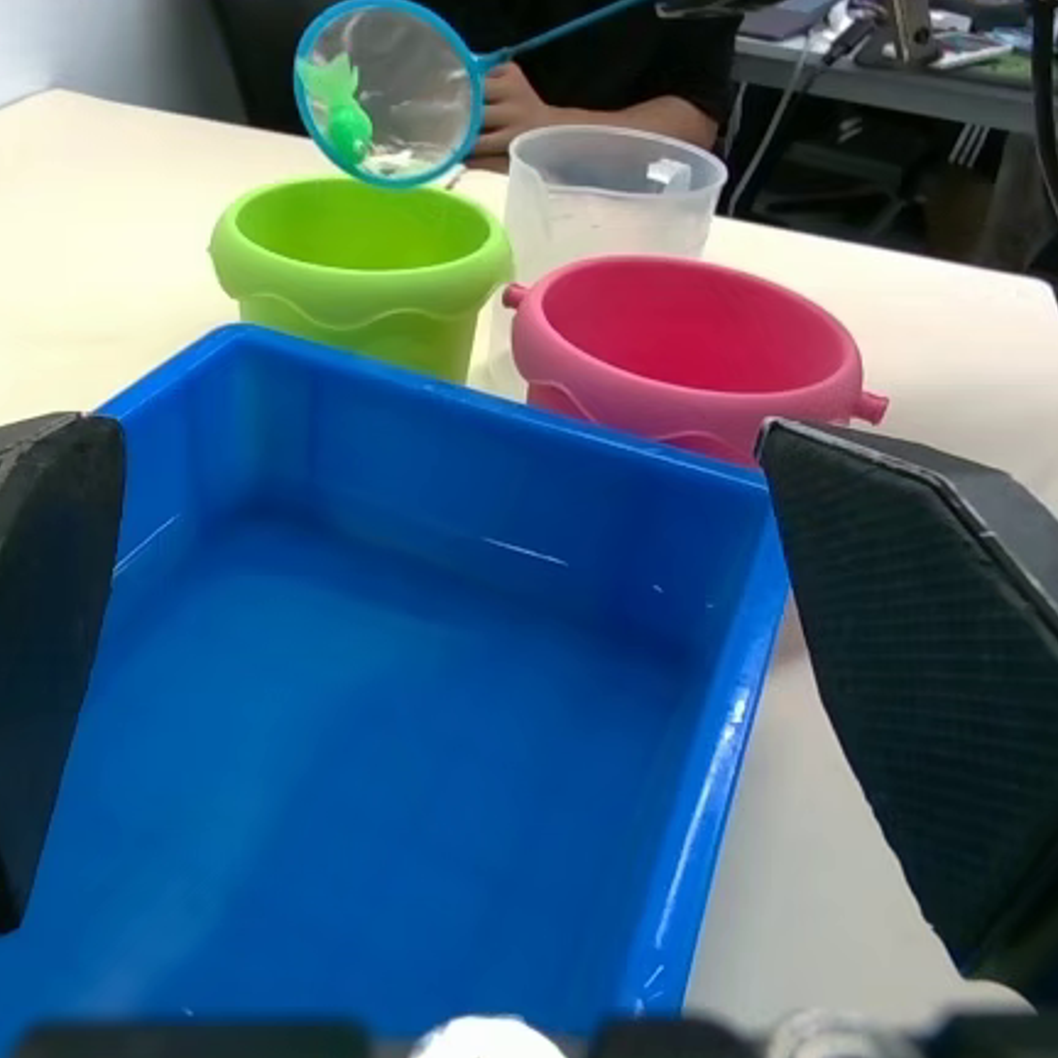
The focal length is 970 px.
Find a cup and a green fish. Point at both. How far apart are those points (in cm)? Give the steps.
Cup: pixel (383, 275), depth ≈ 35.1 cm
Green fish: pixel (329, 82), depth ≈ 37.2 cm
Difference across the image ≈ 8.3 cm
Depth difference = 37.2 - 35.1 = 2.1 cm
Total distance = √(difference across the image² + depth difference²) = √(8.3² + 2.1²) = 8.6 cm
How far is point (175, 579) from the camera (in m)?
0.312
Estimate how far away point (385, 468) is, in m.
0.316
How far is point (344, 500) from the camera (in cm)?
32.9
